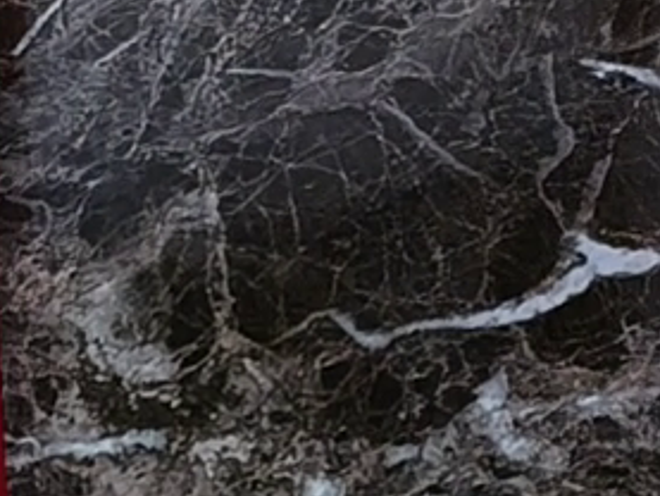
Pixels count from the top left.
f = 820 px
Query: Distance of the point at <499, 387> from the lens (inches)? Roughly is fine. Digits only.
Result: 7
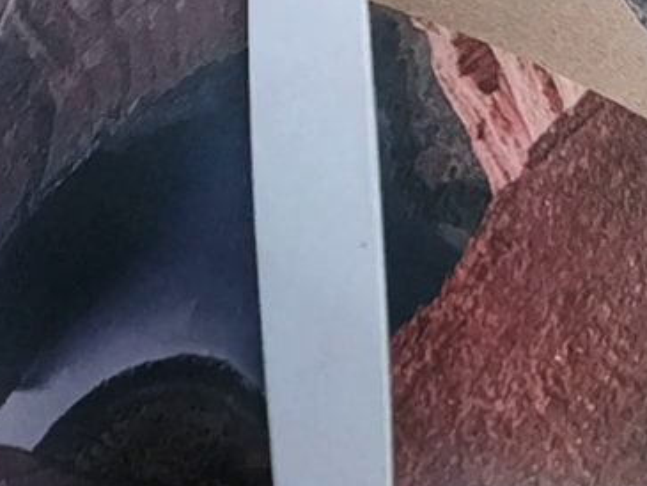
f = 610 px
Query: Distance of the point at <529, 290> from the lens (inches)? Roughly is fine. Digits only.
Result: 4
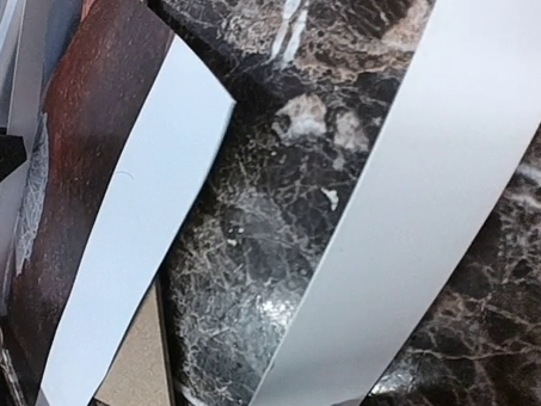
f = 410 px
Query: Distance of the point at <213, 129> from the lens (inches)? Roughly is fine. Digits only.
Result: 4
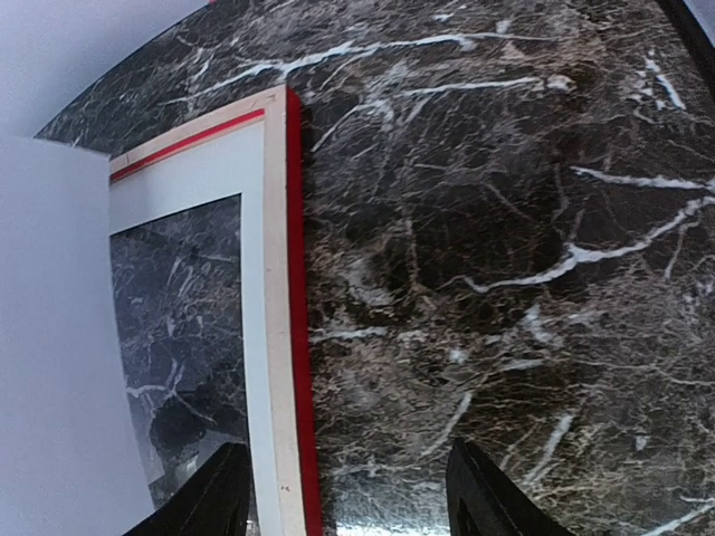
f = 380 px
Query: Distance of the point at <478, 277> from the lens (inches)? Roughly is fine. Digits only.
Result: 7
